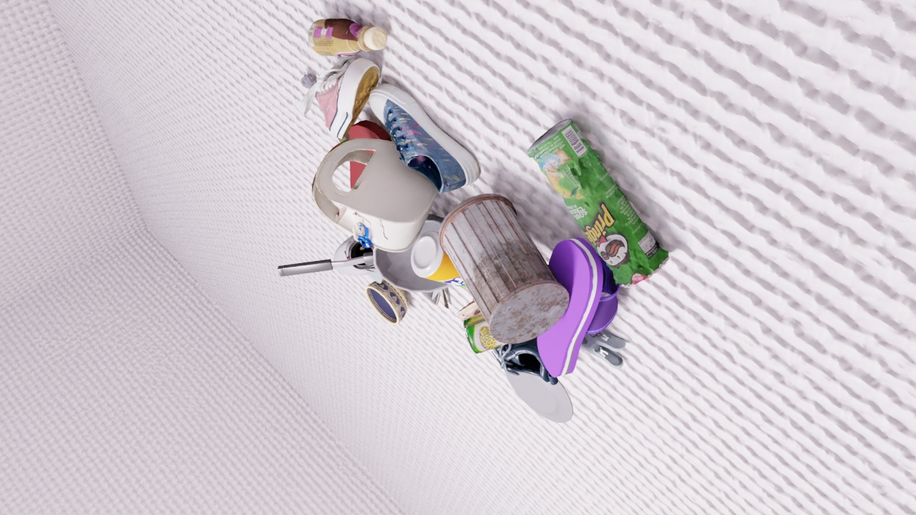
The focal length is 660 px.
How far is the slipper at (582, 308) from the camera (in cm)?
97.9
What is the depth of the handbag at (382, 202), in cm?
109.4
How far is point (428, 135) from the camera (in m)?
1.028
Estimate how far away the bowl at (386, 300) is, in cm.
152.6
